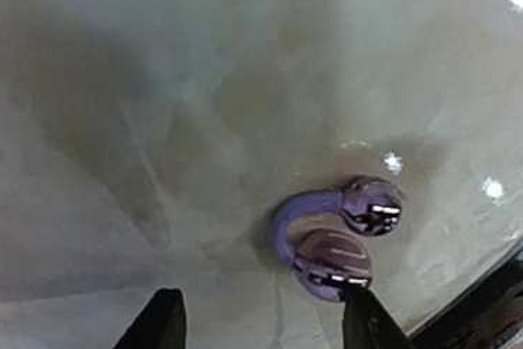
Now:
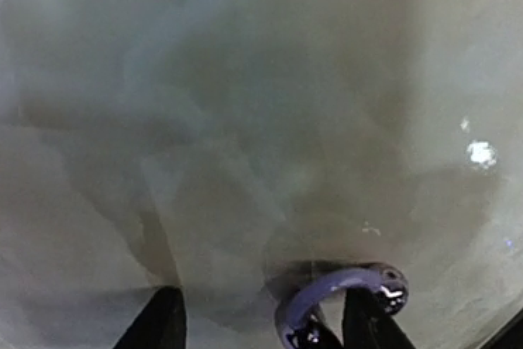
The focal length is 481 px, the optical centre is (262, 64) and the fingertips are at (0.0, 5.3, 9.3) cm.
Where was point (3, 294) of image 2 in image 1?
out of view
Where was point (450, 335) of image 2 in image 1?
[401, 303]
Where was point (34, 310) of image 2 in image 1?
[11, 226]
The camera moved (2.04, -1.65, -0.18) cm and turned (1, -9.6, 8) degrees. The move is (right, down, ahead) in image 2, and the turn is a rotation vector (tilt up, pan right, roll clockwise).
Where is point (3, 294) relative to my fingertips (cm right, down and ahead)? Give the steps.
Match in image 1: out of view, so can't triangulate
Depth: about 8.3 cm
Right of the camera: about -5.5 cm
Down from the camera: about 4.8 cm
From the fingertips = (right, down, depth) - fingertips = (-5.5, 4.8, 8.3) - (0.0, 5.3, 9.3) = (-5.5, -0.5, -1.0) cm
Between the fingers? no
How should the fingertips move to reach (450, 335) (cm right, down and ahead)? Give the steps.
Match in image 1: (401, 303)
Lens distortion: too large to triangulate
Depth: about 13.9 cm
Right of the camera: about 6.5 cm
Down from the camera: about 9.3 cm
From the fingertips = (right, down, depth) - fingertips = (6.5, 9.3, 13.9) - (0.0, 5.3, 9.3) = (6.5, 4.0, 4.6) cm
Between the fingers? no
